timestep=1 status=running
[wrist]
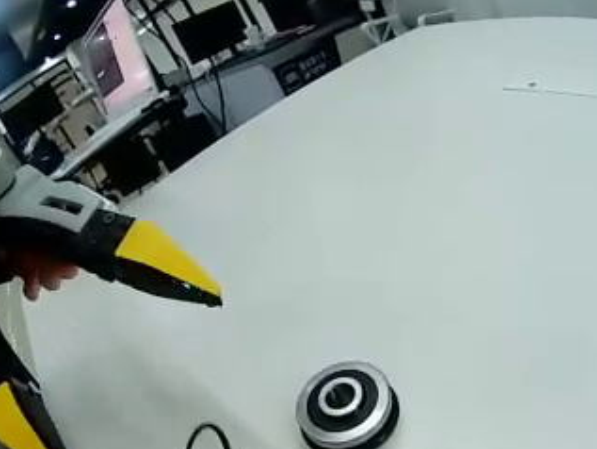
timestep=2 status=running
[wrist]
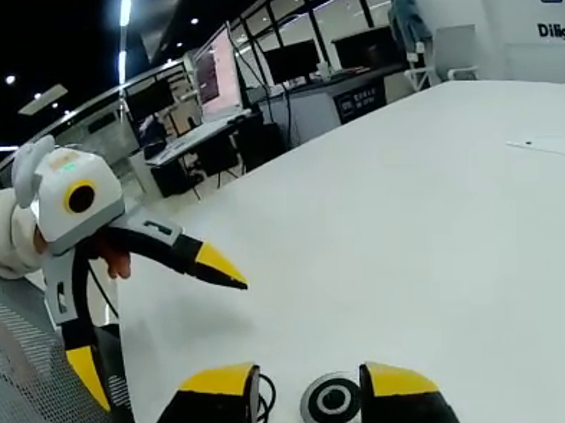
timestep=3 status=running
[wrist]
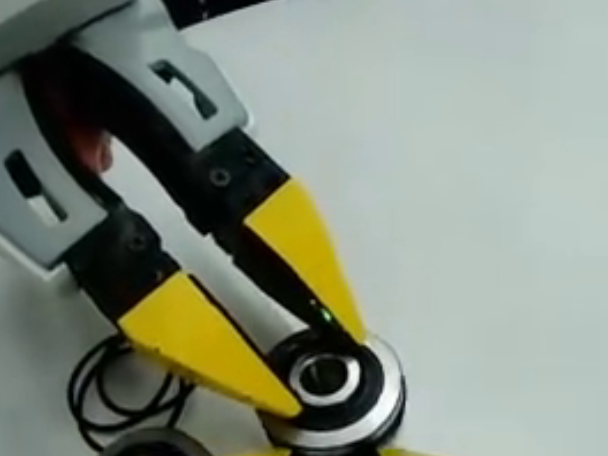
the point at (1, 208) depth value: 10.7 centimetres
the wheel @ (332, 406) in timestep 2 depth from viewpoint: 14.0 centimetres
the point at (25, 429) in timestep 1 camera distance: 10.8 centimetres
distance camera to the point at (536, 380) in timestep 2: 10.8 centimetres
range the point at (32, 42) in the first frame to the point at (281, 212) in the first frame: 81.3 centimetres
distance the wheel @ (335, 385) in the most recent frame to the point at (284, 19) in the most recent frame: 47.4 centimetres
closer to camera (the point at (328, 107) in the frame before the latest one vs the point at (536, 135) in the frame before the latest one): the point at (536, 135) in the frame before the latest one
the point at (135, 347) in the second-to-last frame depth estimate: 27.2 centimetres
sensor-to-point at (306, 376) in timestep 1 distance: 19.5 centimetres
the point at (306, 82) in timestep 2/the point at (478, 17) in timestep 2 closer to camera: the point at (478, 17) in timestep 2
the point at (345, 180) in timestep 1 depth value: 37.0 centimetres
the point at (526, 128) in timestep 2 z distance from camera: 39.1 centimetres
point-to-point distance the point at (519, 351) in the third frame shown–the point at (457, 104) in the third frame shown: 18.0 centimetres
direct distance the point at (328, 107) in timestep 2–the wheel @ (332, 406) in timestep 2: 222.2 centimetres
